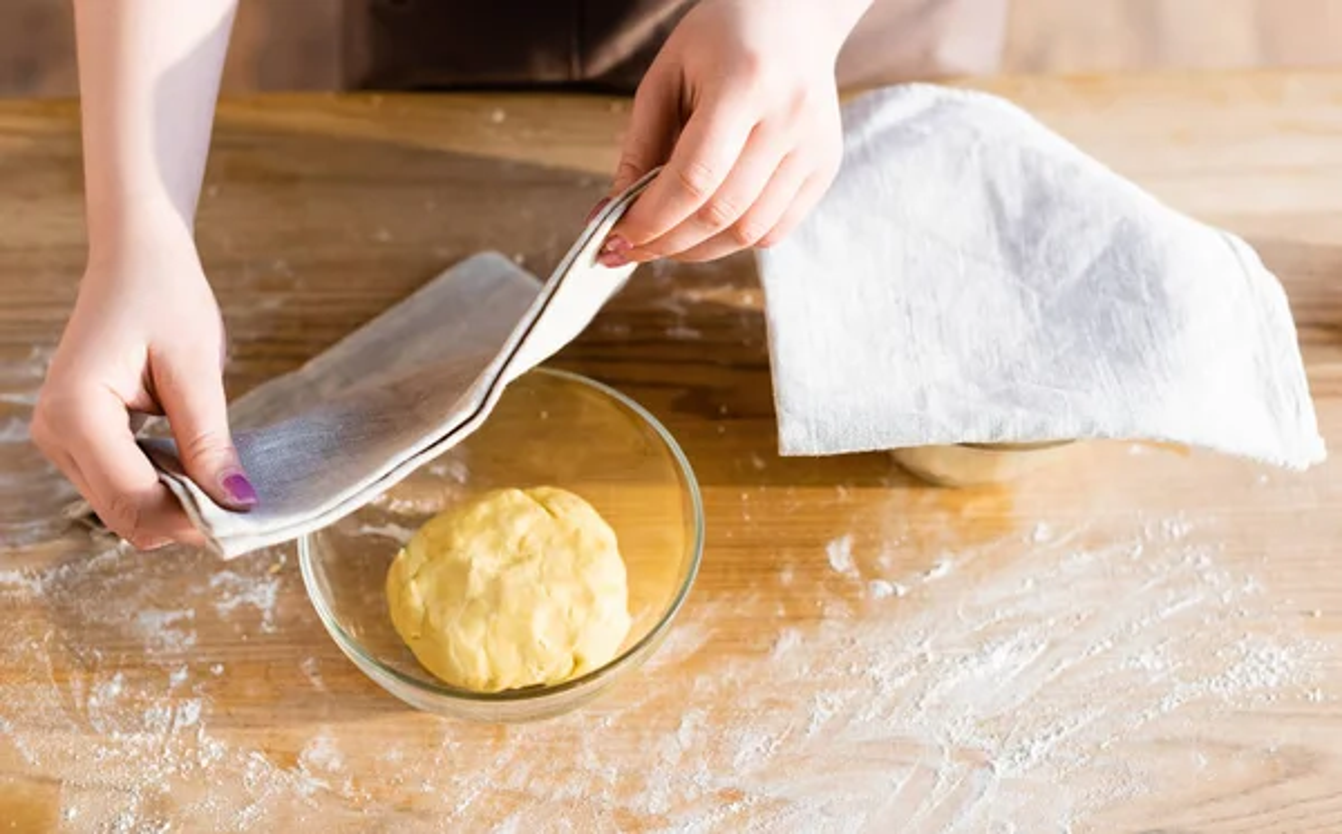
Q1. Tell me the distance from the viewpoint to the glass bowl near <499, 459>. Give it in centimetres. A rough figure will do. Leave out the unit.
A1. 116

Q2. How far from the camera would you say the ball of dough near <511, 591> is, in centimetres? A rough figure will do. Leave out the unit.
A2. 106

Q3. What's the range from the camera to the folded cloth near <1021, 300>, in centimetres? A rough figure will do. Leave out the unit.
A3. 114

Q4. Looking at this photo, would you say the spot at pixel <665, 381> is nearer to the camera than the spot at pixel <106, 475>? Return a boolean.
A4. False

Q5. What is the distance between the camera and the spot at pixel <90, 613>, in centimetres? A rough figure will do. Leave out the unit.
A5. 110

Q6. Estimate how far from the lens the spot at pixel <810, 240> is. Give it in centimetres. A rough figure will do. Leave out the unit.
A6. 116

